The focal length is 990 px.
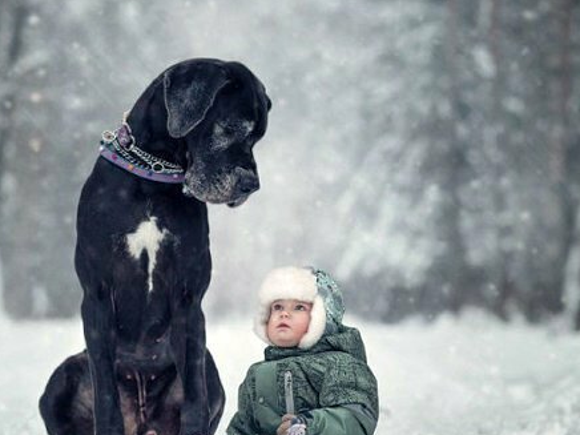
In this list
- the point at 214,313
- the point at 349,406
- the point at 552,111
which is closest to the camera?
the point at 349,406

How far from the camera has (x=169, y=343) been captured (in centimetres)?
444

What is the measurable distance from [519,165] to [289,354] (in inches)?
699

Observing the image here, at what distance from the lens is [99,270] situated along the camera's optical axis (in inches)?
170

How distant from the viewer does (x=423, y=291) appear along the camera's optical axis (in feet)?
76.1

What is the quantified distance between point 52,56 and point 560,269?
11.7m

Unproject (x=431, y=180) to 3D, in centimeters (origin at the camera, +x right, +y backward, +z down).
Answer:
(316, -2257, -83)

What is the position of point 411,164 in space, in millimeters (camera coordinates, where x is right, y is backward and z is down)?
(2766, -22974, -1211)

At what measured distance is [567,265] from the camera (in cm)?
2015

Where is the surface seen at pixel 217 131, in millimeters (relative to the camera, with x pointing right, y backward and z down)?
(-321, -4374, -382)

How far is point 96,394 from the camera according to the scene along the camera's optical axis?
4295 millimetres

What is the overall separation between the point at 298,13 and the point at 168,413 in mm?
22368

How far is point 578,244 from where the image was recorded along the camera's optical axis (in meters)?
19.2

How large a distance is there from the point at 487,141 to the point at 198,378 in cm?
1817

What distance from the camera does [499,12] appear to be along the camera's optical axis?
21809 mm

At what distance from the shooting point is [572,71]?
1999 centimetres

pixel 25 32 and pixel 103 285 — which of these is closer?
pixel 103 285

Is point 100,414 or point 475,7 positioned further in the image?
point 475,7

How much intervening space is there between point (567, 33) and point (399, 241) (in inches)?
236

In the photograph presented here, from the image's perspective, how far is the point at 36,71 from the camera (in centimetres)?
2152

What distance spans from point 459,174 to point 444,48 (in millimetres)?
2785

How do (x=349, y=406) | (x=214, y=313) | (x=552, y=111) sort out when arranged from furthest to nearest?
(x=214, y=313), (x=552, y=111), (x=349, y=406)

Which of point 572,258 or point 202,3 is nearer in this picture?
point 572,258
